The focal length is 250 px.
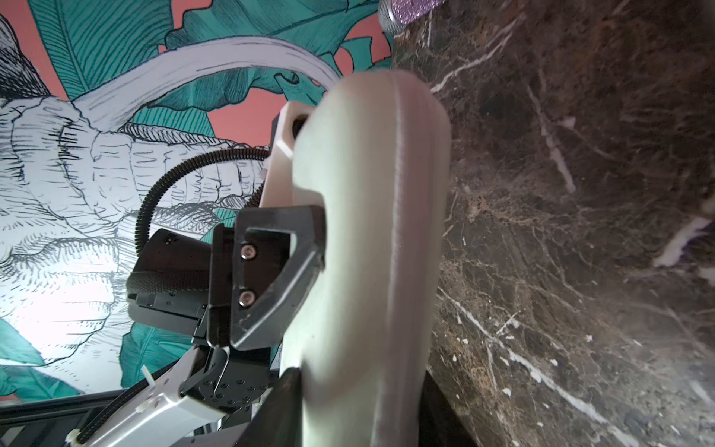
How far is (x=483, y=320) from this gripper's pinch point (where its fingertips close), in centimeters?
18.8

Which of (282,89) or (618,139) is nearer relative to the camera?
(618,139)

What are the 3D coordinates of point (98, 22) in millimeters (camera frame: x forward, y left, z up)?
(359, 365, 276)

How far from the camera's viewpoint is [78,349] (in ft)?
1.78

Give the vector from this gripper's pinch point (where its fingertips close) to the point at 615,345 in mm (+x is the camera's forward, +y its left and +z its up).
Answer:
(45, -141, -9)

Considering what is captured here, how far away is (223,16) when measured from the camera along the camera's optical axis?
39.4cm

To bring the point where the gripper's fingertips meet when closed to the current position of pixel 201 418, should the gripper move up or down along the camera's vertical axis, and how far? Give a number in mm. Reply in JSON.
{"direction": "down", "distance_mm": 115}

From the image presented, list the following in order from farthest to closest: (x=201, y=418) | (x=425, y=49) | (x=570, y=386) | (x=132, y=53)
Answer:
1. (x=132, y=53)
2. (x=425, y=49)
3. (x=201, y=418)
4. (x=570, y=386)

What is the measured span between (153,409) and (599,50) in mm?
439

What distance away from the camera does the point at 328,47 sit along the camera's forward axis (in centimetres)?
44.9

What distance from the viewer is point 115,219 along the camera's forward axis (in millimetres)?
453

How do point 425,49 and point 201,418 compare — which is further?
point 425,49

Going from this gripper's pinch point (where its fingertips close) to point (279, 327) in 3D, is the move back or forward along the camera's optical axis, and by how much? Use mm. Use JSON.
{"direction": "forward", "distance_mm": 21}

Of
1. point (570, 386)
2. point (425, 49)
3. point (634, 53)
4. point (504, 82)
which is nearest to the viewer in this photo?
point (634, 53)

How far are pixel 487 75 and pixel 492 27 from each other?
1.43 inches

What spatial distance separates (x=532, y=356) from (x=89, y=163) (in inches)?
25.29

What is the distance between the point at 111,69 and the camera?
380 millimetres

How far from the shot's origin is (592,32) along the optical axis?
0.484ft

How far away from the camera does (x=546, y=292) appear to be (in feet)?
0.58

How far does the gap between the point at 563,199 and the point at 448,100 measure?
0.17 metres

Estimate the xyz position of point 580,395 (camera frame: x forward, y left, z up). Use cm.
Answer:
(15.7, -14.3, -9.7)

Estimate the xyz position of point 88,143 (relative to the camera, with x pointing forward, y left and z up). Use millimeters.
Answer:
(403, 427, 130)

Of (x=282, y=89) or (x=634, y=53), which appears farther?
(x=282, y=89)

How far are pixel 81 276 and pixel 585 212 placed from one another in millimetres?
747

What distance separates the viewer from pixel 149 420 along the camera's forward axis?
240 millimetres

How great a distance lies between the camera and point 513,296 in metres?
0.20

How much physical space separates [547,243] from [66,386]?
36.71 inches
